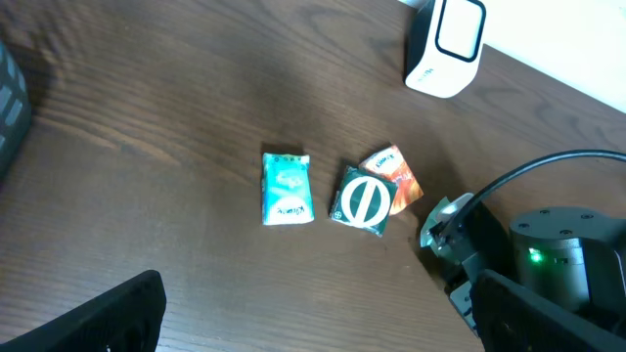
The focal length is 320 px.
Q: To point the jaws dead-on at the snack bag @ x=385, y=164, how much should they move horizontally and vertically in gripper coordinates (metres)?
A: Right by 0.085m / down by 0.086m.
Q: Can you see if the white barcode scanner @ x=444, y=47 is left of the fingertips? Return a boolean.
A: False
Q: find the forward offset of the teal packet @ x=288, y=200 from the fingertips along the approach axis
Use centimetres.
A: About 21.4cm.
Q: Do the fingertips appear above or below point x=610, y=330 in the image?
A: Above.
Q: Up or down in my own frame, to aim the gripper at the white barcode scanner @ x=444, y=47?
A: Up.
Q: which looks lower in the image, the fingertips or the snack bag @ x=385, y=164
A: The fingertips.
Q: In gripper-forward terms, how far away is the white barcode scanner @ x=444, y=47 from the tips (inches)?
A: About 14.9in.
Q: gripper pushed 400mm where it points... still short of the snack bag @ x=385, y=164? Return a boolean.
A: False
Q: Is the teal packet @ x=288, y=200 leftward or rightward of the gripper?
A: Left.
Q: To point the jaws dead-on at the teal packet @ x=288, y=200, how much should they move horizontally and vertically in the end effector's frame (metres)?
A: Left by 0.029m / down by 0.096m.
